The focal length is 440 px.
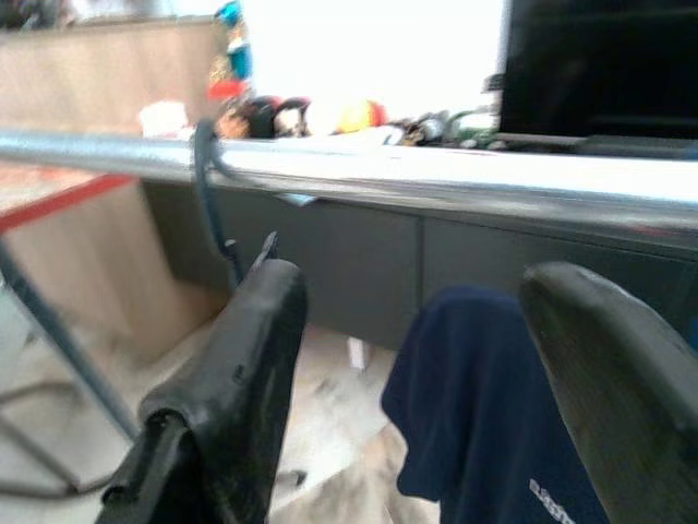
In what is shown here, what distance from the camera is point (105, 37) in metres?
1.049

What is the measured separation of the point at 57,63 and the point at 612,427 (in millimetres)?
1224

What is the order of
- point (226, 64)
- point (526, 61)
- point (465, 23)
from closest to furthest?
1. point (526, 61)
2. point (465, 23)
3. point (226, 64)

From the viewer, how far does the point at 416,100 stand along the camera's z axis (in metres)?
1.112

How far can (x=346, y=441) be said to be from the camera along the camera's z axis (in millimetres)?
1066

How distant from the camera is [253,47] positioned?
4.153ft

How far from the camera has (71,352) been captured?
0.665m

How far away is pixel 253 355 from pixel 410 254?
75.0 centimetres

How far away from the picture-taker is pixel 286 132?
1.185 metres

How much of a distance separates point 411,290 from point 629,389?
775 millimetres

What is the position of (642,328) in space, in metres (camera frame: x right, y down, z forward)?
(0.047, 0.011, 0.070)

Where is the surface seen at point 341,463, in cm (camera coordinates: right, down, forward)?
(-1.6, 47.5, 101.4)

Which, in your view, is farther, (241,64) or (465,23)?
(241,64)

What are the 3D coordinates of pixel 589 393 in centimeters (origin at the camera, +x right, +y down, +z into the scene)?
(4.3, 2.4, 7.8)

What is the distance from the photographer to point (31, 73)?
3.069 ft

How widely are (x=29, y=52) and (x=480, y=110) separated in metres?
0.989

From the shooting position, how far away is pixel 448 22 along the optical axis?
39.00 inches

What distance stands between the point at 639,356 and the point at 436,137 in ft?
3.490

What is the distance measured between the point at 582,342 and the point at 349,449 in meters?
1.061

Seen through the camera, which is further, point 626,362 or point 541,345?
point 541,345

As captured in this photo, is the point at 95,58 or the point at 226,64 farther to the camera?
the point at 226,64

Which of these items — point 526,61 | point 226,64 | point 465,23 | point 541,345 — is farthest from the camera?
point 226,64

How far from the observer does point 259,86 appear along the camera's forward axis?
1.321 m
